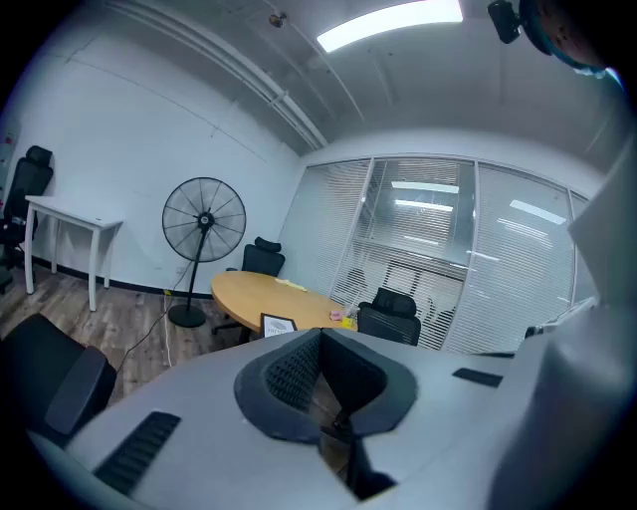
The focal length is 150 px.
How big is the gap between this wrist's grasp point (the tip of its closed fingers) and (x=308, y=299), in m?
1.049

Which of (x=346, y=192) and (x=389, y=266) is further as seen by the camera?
(x=346, y=192)

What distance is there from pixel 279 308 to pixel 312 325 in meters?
0.198

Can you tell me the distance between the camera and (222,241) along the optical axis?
1.280m

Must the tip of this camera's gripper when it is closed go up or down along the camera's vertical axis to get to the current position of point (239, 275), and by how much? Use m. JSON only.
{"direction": "down", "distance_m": 0.105}

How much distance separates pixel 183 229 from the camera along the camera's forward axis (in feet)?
3.584

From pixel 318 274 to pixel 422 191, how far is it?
1.332m

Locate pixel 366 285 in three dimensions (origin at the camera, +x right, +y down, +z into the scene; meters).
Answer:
(0.430, 0.284, 1.324)

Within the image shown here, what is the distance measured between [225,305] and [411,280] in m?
1.280

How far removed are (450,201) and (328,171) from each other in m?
1.515

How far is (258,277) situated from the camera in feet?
3.962

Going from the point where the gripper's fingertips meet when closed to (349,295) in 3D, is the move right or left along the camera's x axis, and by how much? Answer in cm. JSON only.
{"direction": "right", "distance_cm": 28.0}

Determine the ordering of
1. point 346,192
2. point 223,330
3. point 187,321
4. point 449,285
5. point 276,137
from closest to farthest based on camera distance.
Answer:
point 449,285
point 187,321
point 223,330
point 346,192
point 276,137

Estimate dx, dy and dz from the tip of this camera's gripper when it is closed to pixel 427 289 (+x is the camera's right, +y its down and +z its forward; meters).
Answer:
(0.845, 0.225, 0.917)

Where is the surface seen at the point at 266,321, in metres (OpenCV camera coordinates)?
(-0.215, 0.270, 0.558)

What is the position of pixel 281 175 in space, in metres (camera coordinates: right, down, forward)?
(-0.596, -1.219, 2.139)

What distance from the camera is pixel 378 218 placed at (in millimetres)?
1399

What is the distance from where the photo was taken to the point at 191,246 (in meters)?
1.170

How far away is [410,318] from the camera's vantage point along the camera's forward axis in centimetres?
96.0

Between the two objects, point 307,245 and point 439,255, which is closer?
point 439,255

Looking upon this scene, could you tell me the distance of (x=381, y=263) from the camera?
4.244 ft

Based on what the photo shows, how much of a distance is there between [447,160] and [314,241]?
168.2 cm

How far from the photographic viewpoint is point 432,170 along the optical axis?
116.0cm

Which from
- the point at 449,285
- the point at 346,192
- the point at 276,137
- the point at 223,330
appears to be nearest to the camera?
the point at 449,285

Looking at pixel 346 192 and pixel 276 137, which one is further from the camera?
pixel 276 137

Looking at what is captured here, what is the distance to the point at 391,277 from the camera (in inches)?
47.92

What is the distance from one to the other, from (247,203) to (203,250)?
2.879 feet
